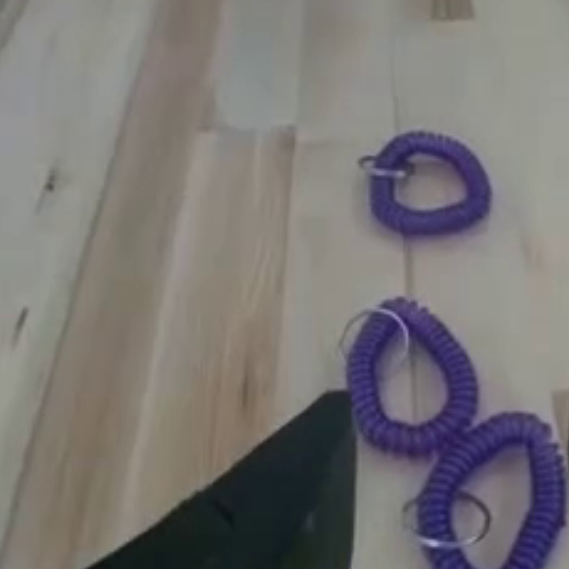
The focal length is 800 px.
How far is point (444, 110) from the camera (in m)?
0.355
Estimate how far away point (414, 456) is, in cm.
24.0
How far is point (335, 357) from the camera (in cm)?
26.7
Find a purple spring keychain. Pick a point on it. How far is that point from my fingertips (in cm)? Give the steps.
Where the fingertips would meet: pixel (470, 433), depth ~ 11.0 cm
Purple spring keychain: pixel (421, 144), depth ~ 32.6 cm
Ahead = object depth - fingertip depth = 32.6 - 11.0 = 21.6 cm
Right of the fingertips ~ 0.0 cm
Down from the fingertips ~ -7.9 cm
Distance = sqrt(ahead**2 + right**2 + down**2) = sqrt(21.6**2 + 0.0**2 + (-7.9)**2) = 23.0 cm
